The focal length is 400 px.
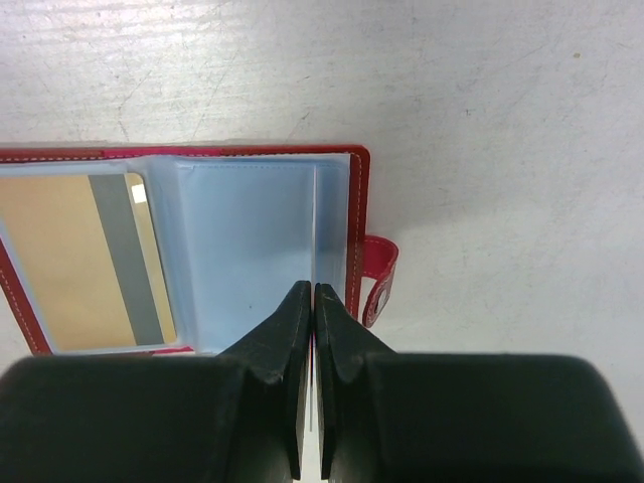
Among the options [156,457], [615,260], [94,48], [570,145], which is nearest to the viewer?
[156,457]

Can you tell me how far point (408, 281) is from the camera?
19.3 cm

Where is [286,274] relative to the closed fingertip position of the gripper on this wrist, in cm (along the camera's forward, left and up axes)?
(2.6, 1.2, 0.4)

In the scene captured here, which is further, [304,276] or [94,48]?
[304,276]

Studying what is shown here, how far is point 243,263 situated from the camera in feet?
0.555

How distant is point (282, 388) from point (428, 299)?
15.4 cm

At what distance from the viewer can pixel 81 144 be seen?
148 mm

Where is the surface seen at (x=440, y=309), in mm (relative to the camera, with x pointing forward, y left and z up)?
(203, -62, -36)

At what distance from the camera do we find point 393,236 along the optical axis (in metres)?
0.180

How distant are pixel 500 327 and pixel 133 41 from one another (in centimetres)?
21.4

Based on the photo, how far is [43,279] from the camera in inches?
6.51

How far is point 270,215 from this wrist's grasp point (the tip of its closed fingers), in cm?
3.5

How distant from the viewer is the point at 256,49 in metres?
0.138

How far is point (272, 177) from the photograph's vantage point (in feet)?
0.503

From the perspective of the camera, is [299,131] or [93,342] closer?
[299,131]

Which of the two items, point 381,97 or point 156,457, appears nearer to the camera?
point 156,457

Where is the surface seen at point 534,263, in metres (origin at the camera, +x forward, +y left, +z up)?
(0.194, -0.106, -0.011)

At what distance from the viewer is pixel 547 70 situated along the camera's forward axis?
0.150m

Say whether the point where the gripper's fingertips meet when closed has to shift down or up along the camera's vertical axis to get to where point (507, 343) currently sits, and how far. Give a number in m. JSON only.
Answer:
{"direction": "down", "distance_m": 0.039}

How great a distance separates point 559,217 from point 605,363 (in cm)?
11.7

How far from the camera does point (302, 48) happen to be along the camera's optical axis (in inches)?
5.47

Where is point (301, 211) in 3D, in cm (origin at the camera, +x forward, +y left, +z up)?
(16.3, 0.8, 1.2)

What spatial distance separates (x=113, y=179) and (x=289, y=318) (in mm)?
93

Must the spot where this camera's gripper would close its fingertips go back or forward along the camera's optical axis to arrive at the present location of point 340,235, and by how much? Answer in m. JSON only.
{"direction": "forward", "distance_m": 0.024}

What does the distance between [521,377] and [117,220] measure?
0.518 ft

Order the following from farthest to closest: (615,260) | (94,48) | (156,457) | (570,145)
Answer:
(615,260), (570,145), (94,48), (156,457)

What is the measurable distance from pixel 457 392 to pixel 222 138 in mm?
139
